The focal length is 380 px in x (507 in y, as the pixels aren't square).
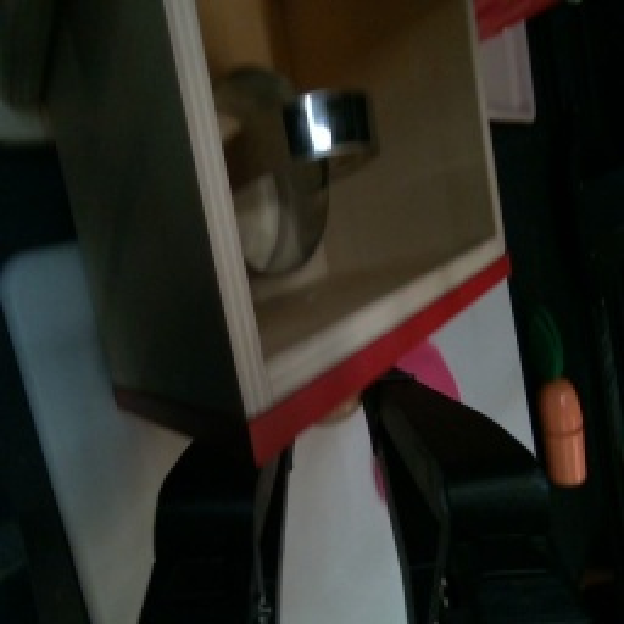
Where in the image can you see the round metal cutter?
(303, 152)

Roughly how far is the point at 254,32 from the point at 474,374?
19.8cm

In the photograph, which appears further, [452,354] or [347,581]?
[452,354]

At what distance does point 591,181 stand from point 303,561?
1.397 feet

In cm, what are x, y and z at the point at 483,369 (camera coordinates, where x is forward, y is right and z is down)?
(25.8, 11.5, 2.7)

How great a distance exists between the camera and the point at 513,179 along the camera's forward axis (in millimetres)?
325

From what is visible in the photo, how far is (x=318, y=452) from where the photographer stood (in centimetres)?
17.2

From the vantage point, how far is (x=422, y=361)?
20.3cm

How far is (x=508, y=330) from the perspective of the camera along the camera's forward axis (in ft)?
0.949

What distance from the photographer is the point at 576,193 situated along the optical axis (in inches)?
15.27

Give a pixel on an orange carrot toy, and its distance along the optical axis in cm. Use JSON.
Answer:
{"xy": [564, 430], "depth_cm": 29.3}

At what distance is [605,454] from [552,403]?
213mm

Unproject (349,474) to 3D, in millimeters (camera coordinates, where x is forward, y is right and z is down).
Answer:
(183, 17, 56)

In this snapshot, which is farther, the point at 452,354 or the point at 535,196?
the point at 535,196

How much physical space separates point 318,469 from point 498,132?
26.5 centimetres

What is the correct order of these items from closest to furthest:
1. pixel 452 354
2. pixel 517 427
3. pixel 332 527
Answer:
pixel 332 527, pixel 452 354, pixel 517 427

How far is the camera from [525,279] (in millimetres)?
324

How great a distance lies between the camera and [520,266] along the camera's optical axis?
319 millimetres

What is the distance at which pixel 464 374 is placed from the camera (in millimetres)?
241
